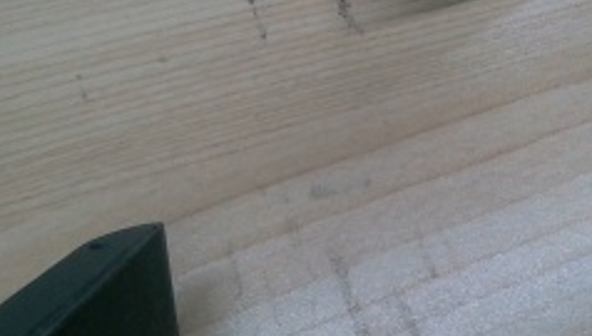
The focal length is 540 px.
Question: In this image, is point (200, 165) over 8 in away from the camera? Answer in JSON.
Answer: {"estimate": false}

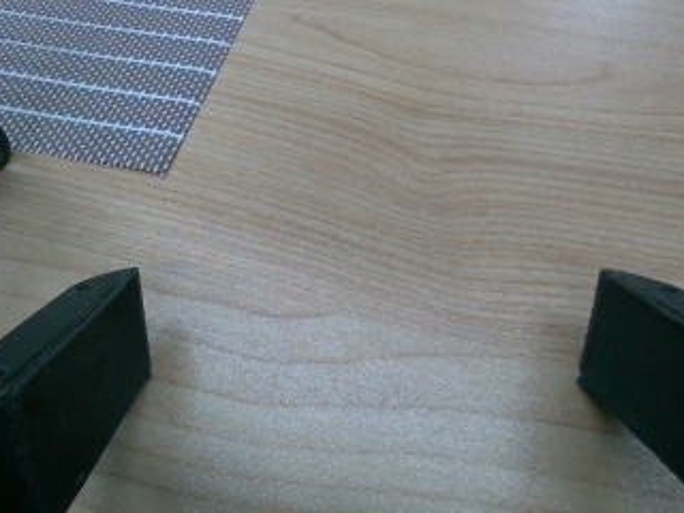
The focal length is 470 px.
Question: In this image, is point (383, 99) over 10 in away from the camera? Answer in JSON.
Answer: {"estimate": false}

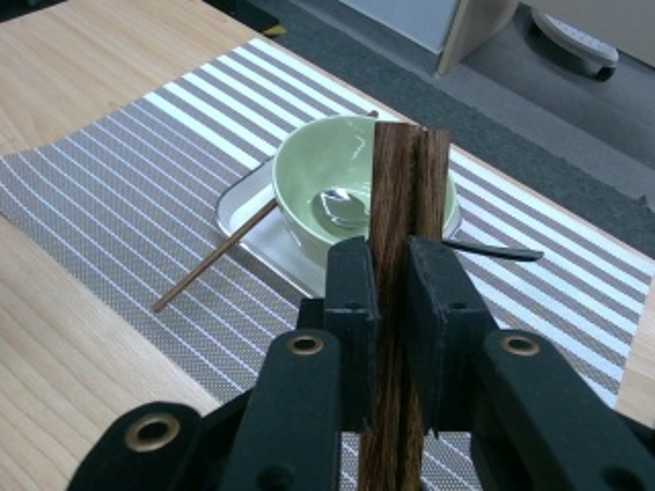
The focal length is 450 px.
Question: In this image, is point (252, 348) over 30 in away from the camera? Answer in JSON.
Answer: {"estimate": false}

